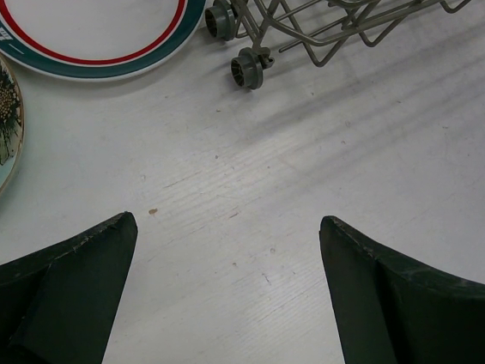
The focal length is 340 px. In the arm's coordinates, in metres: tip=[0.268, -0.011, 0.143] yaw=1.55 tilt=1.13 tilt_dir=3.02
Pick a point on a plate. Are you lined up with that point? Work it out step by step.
Plate: pixel (71, 27)
Spot straight below the gripper: (200, 242)
Error right in the image ≈ -0.118 m
Error up in the image ≈ 0.180 m
Image right, in the arm's axes = (cos(yaw), sin(yaw)) = (cos(1.55), sin(1.55)) = (0.021, 1.000)
Image up, in the arm's axes = (-sin(yaw), cos(yaw)) = (-1.000, 0.021)
Move = error right · image right + error up · image up = -0.118 · (0.021, 1.000) + 0.180 · (-1.000, 0.021) = (-0.182, -0.114) m
Target = tip + move = (0.268, -0.011) + (-0.182, -0.114) = (0.086, -0.125) m
Distance to move = √((-0.182)² + (-0.114)²) = 0.215 m
Lined up (within 0.02 m)? 0.215 ≥ 0.02, so no
